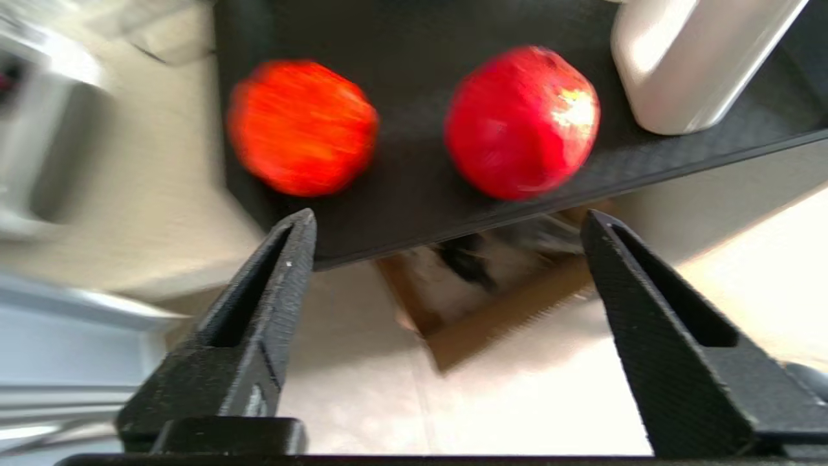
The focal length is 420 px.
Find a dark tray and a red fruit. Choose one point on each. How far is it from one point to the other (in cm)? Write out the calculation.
Dark tray: at (403, 46), depth ~ 33.2 cm
Red fruit: at (524, 112), depth ~ 21.4 cm
Difference in the image plane ~ 10.6 cm
Depth difference = 33.2 - 21.4 = 11.8 cm
Total distance = sqrt(difference in the image plane**2 + depth difference**2) = sqrt(10.6**2 + 11.8**2) = 15.9 cm
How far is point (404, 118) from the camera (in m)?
0.308
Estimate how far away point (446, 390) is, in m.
1.070
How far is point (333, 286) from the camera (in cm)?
117.4
